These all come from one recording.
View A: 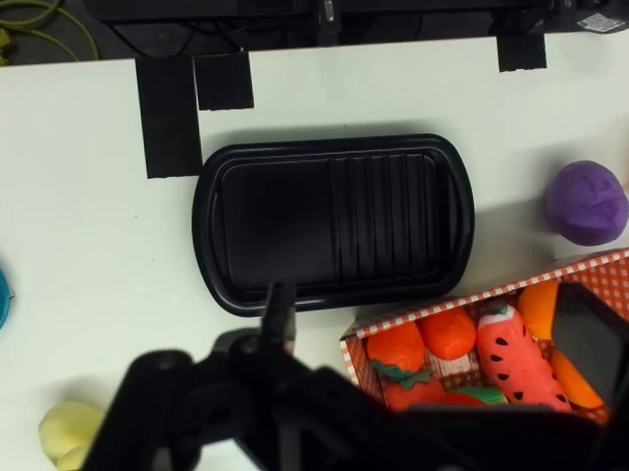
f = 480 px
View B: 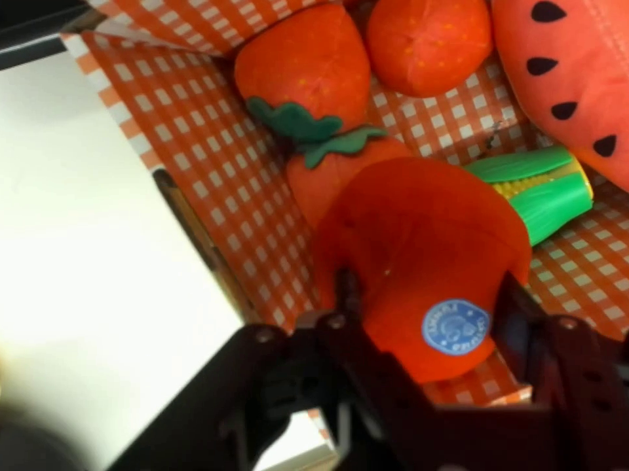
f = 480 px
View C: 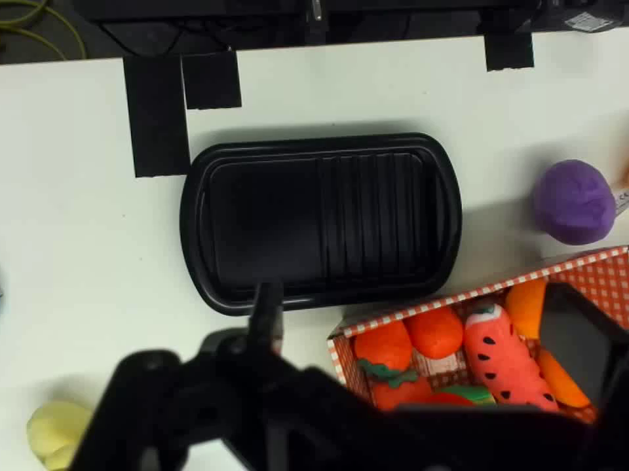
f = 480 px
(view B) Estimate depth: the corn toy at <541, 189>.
20.3 cm.

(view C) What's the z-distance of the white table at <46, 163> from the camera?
42.8 cm or so.

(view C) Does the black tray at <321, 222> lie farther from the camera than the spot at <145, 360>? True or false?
true

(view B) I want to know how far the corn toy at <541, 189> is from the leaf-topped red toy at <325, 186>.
9.3 cm or so.

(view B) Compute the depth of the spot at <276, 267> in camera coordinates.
I'd say 18.7 cm.

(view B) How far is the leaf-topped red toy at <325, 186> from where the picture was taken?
Close to 19.7 cm.

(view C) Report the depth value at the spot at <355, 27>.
It's about 47.8 cm away.

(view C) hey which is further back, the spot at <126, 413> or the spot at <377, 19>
It would be the spot at <377, 19>.

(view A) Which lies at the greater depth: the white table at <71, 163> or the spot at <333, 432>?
The white table at <71, 163> is farther.

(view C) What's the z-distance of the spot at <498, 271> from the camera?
Looks like 49.9 cm.

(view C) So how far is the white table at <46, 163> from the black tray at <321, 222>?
Just about 25.3 cm.

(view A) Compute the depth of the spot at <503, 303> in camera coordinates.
It's roughly 45.3 cm from the lens.

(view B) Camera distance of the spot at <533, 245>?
Somewhere near 21.2 cm.

